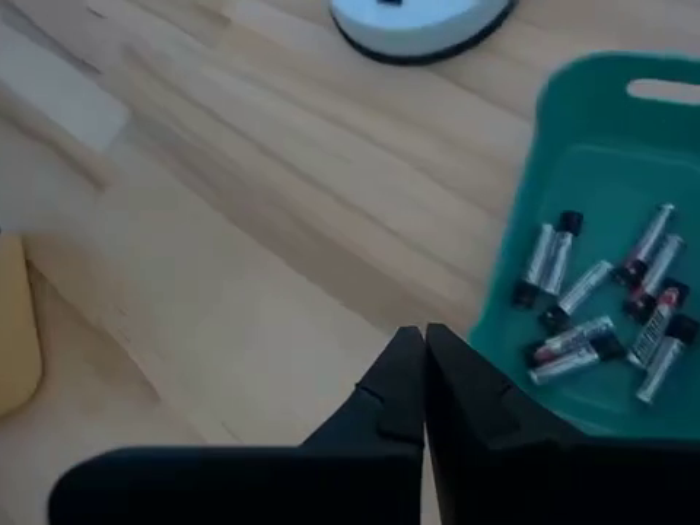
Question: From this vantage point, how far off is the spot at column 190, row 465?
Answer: 3.5 cm.

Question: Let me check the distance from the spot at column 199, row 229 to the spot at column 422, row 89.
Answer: 16.7 cm.

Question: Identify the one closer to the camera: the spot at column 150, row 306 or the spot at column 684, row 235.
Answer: The spot at column 684, row 235.

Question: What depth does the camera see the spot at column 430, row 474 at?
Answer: 23.3 cm.

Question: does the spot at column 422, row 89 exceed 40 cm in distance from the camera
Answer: No.

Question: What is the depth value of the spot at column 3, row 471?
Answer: 31.5 cm.

